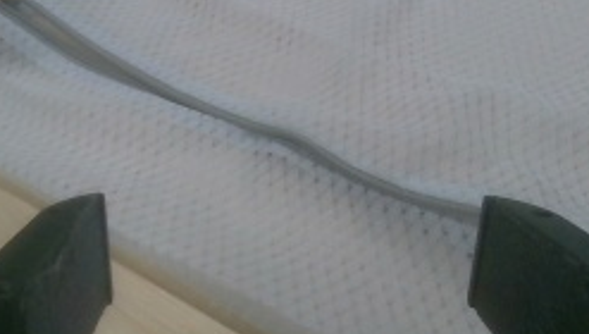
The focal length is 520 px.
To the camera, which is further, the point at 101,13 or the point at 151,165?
the point at 101,13

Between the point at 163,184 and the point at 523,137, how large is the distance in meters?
0.147

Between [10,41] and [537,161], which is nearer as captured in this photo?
[537,161]

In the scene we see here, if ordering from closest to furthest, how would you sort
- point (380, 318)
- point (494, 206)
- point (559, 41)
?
point (494, 206) < point (380, 318) < point (559, 41)

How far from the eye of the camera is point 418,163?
0.213 m

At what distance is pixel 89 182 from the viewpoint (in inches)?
8.44

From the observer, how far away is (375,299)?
17.5 cm

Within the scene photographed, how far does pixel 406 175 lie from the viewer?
209 mm

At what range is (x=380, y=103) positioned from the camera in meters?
0.231

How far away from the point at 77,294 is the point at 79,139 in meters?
0.167

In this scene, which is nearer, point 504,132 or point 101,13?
point 504,132

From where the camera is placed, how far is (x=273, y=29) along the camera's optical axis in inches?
10.59

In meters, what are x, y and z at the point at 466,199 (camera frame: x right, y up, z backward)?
(0.064, -0.012, -0.203)

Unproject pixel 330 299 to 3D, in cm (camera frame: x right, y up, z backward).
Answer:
(1.2, -4.5, -17.6)

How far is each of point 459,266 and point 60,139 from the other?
177mm

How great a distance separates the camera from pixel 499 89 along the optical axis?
0.771 feet

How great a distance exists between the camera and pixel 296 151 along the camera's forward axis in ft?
0.704

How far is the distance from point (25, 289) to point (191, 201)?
5.64 inches

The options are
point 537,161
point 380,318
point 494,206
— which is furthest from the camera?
point 537,161

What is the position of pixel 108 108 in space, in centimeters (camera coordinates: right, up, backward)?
(-8.8, 2.8, -23.9)

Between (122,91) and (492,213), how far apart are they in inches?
7.64

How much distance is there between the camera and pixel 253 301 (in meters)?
0.179

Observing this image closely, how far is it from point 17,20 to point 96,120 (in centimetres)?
9.5
